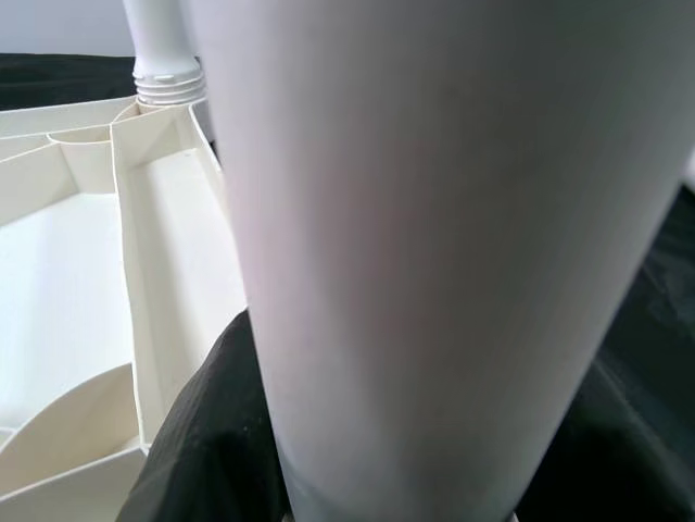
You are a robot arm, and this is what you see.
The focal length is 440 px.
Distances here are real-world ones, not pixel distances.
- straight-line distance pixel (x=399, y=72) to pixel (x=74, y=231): 267 millimeters
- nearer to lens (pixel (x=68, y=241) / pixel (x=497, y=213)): Pixel (x=497, y=213)
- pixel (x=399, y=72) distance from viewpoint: 38 millimeters
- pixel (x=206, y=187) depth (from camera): 275 millimeters
